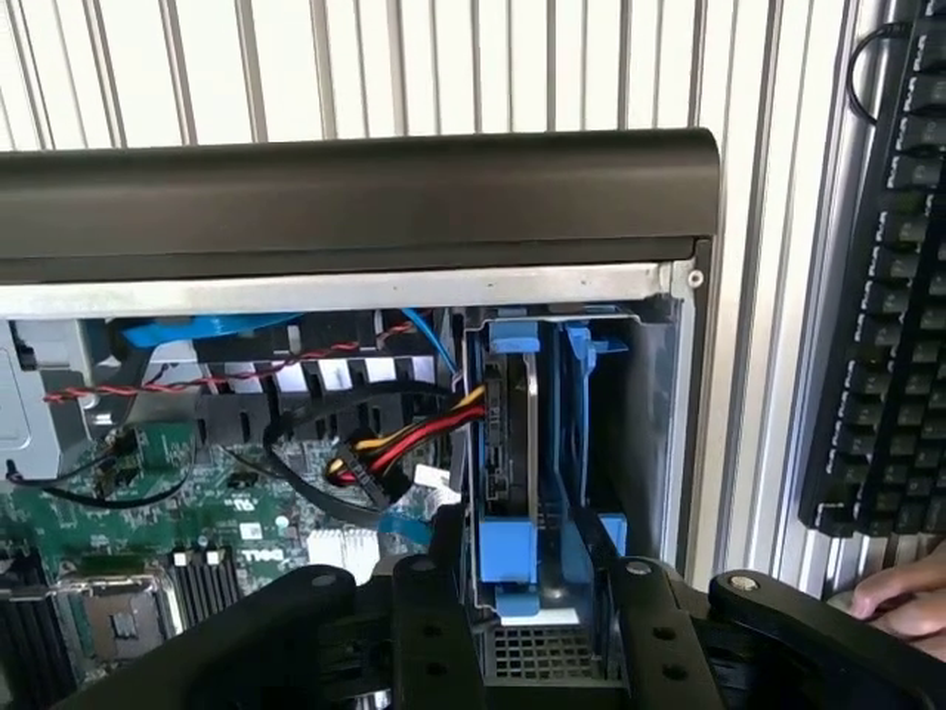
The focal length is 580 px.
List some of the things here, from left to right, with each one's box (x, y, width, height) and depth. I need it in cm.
green motherboard: [0, 422, 418, 263], 37.7 cm
open computer case: [0, 130, 720, 577], 25.9 cm
black keyboard: [800, 3, 146, 534], 35.1 cm

